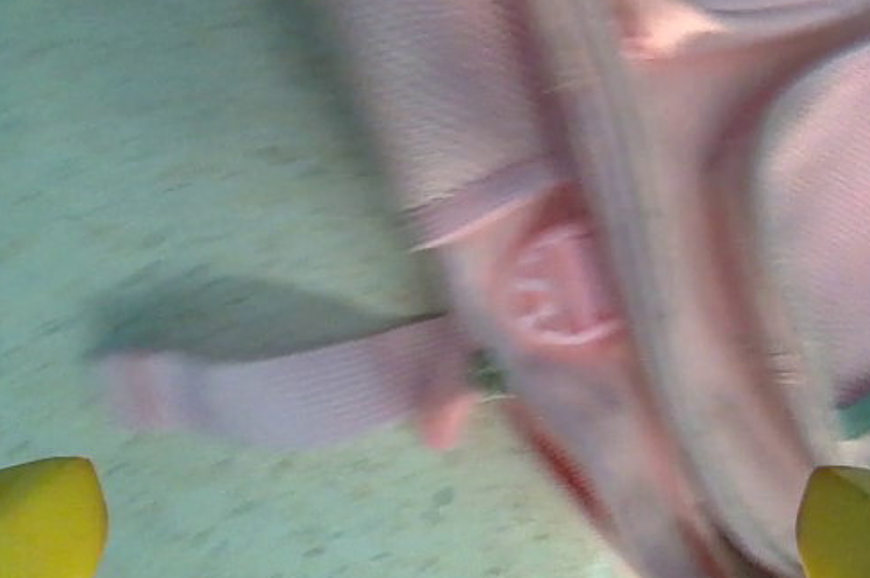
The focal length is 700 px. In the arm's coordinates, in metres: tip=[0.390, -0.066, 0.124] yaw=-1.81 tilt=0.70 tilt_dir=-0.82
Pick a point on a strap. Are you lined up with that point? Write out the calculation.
Strap: at (279, 391)
Spot straight below the gripper: (285, 405)
Gap right in the picture ≈ -0.002 m
Gap up in the picture ≈ 0.004 m
Picture right, in the arm's axes = (cos(yaw), sin(yaw)) = (cos(-1.81), sin(-1.81)) = (-0.237, -0.972)
Picture up, in the arm's axes = (-sin(yaw), cos(yaw)) = (0.972, -0.237)
Move = gap right × picture right + gap up × picture up = -0.002 × (-0.237, -0.972) + 0.004 × (0.972, -0.237) = (0.004, 0.001) m
Goal = tip + move = (0.390, -0.066) + (0.004, 0.001) = (0.394, -0.065) m
Length of the move = √(0.004² + 0.001²) = 0.004 m
Lined up (within 0.02 m)? 0.004 < 0.02, so yes
